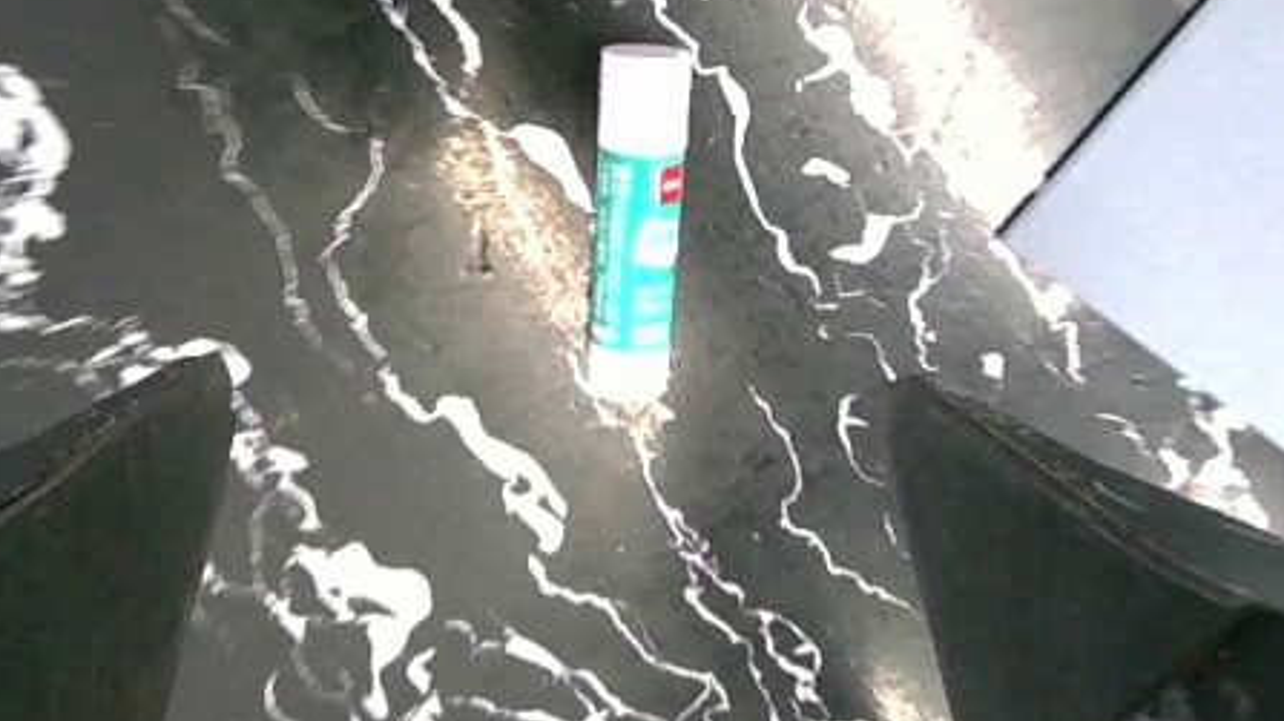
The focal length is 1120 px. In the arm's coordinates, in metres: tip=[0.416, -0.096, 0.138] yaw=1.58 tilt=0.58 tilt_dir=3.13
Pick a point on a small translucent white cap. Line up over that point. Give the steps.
Small translucent white cap: at (642, 73)
Spot straight below the gripper: (565, 177)
Gap right in the picture ~ 0.016 m
Gap up in the picture ~ 0.028 m
Picture right, in the arm's axes = (cos(yaw), sin(yaw)) = (cos(1.58), sin(1.58)) = (-0.009, 1.000)
Picture up, in the arm's axes = (-sin(yaw), cos(yaw)) = (-1.000, -0.009)
Move = gap right * picture right + gap up * picture up = 0.016 * (-0.009, 1.000) + 0.028 * (-1.000, -0.009) = (-0.028, 0.016) m
New position = tip + move = (0.416, -0.096) + (-0.028, 0.016) = (0.388, -0.080) m
Distance to move = sqrt((-0.028)**2 + 0.016**2) = 0.032 m
Already lined up (within 0.02 m)? 0.032 >= 0.02, so no
